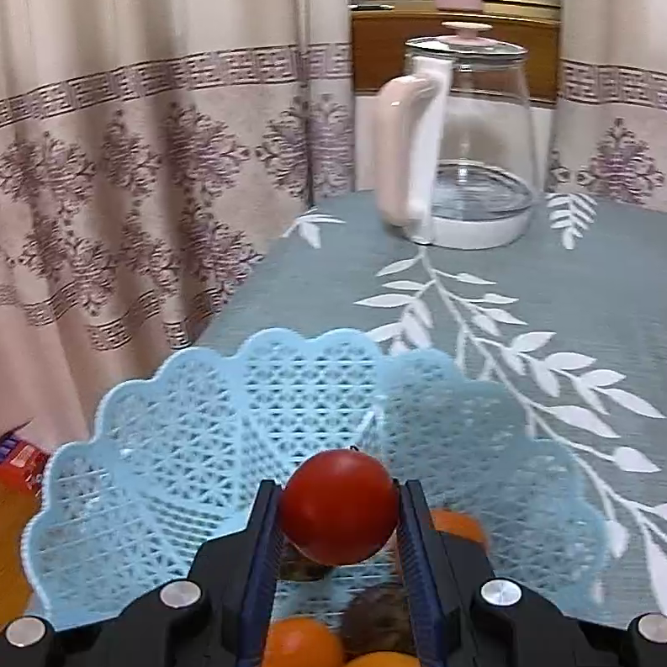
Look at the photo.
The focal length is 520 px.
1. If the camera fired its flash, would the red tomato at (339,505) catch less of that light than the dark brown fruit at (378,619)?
No.
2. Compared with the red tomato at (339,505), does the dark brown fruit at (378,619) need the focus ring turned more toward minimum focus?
No.
